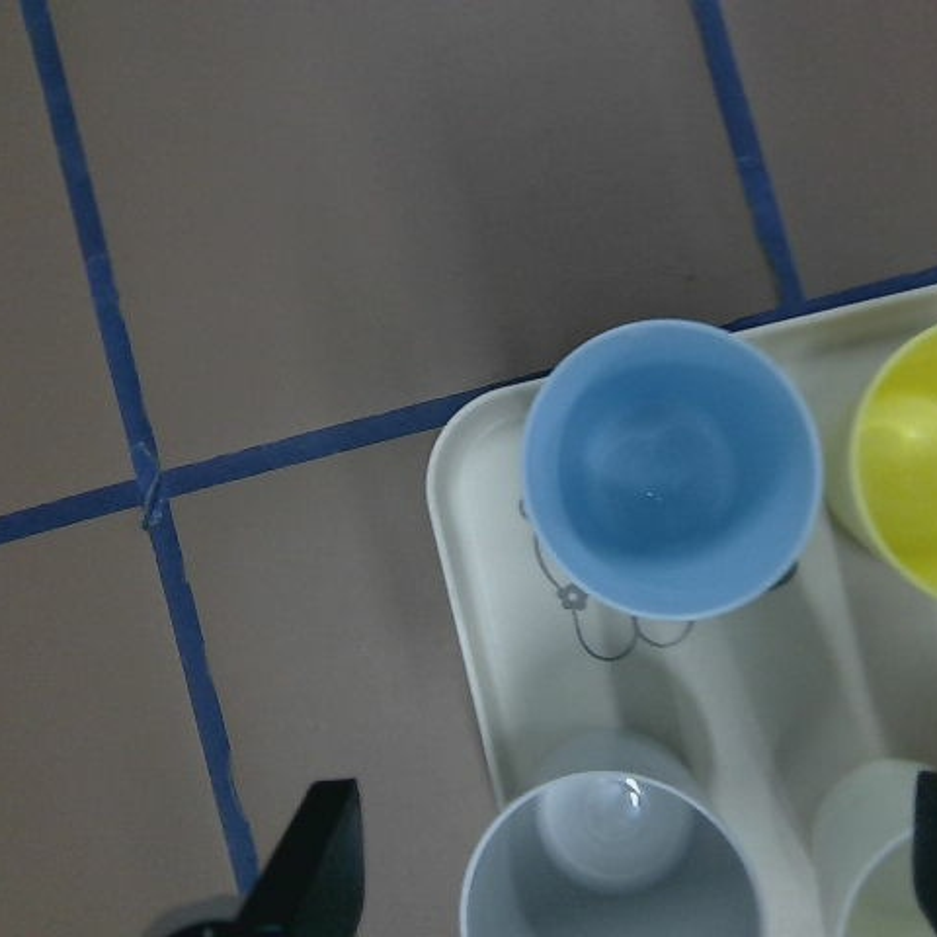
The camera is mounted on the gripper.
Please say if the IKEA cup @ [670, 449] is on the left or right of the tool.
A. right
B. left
A
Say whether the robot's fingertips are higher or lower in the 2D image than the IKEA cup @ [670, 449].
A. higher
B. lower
B
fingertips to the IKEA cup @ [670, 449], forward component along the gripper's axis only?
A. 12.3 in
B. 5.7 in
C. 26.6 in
B
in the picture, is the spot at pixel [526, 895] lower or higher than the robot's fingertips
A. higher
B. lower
B
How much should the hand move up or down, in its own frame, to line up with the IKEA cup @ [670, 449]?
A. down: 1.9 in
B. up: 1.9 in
B
